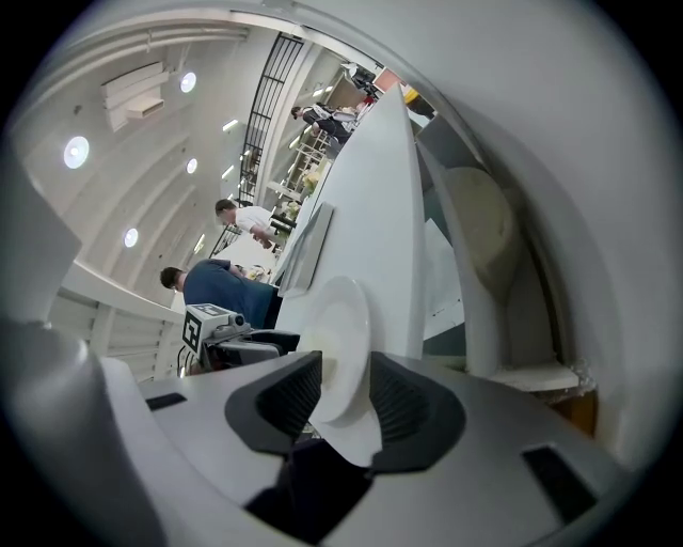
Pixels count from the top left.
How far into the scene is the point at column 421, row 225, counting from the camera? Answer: Approximately 120 mm
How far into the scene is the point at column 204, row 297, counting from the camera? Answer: Approximately 1008 mm
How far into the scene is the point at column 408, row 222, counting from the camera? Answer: Approximately 130 mm
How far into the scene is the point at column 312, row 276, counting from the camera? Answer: Approximately 316 mm
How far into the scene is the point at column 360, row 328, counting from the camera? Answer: Approximately 129 mm
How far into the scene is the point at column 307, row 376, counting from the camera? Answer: Approximately 87 mm
